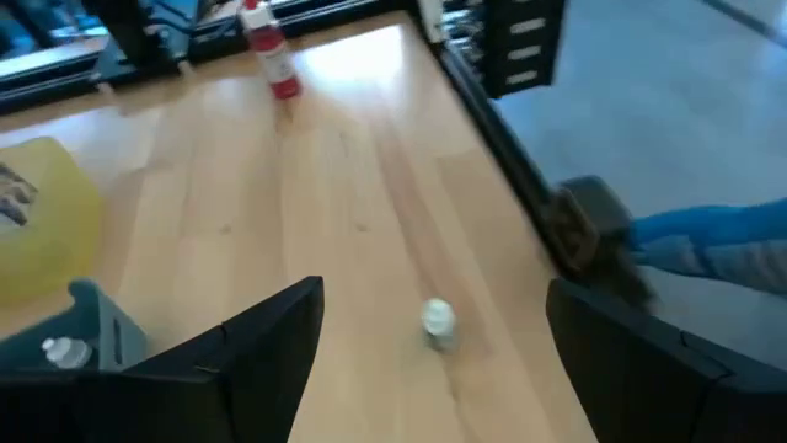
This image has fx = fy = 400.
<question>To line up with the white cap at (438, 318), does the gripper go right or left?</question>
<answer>Right.</answer>
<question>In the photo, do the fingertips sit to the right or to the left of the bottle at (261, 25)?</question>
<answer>Right.</answer>
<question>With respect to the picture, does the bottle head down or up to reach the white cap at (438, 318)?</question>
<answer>Down.</answer>
